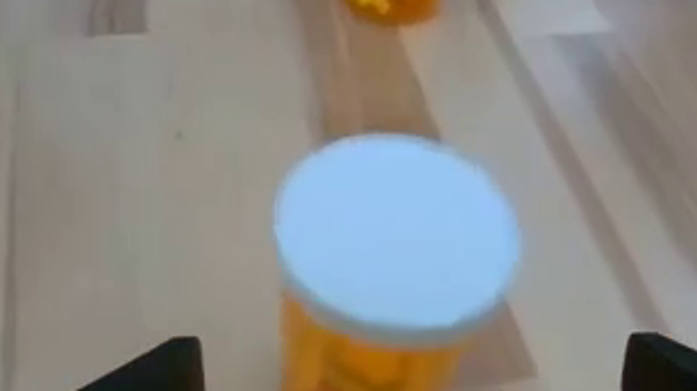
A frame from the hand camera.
Tell me the distance from the viewpoint to pixel (x=232, y=223). No need to be exact. It's roughly 22 cm from the lens.
How much distance separates the camera from the bottle at (x=393, y=289)? No need to be exact. 13 cm.
From this vantage point, how far off is pixel (x=561, y=246)? No need to be exact. It's roughly 22 cm from the lens.
Tell which is farther away: pixel (x=314, y=107) or pixel (x=620, y=3). The farther one is pixel (x=620, y=3).
Tell me the distance between pixel (x=314, y=107) and the bottle at (x=393, y=289). No need to be exact. Somewhere around 13 cm.
Report the depth value at pixel (x=446, y=94). No need to be exact. 26 cm.
For this image, determine the depth of pixel (x=316, y=110). No need to be exact. Looks like 25 cm.
